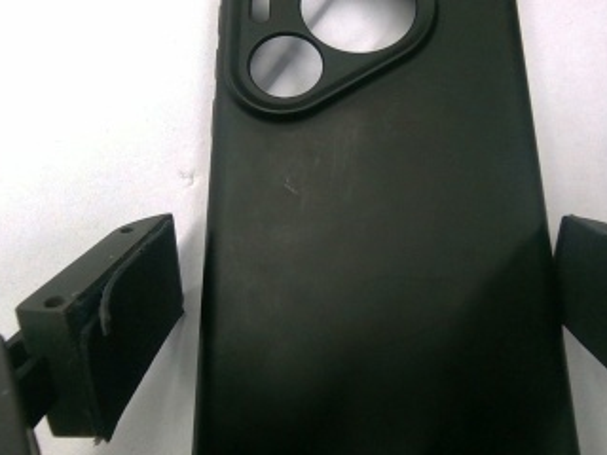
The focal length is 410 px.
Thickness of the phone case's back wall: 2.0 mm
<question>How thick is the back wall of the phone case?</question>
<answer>The back wall of the phone case is 2.0 mm thick.</answer>
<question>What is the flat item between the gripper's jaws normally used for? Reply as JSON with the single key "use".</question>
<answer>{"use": "protecting a phone"}</answer>
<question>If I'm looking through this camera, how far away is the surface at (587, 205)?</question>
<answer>0.10 m</answer>
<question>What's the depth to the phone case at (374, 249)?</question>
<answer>0.08 m</answer>
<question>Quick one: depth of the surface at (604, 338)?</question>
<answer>0.07 m</answer>
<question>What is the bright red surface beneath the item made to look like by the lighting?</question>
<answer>The surface is white, not red.</answer>
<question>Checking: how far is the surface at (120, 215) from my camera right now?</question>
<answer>0.11 m</answer>
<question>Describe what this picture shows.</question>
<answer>A black phone case with camera cutouts lies on a white surface between two dark gripper jaws.</answer>
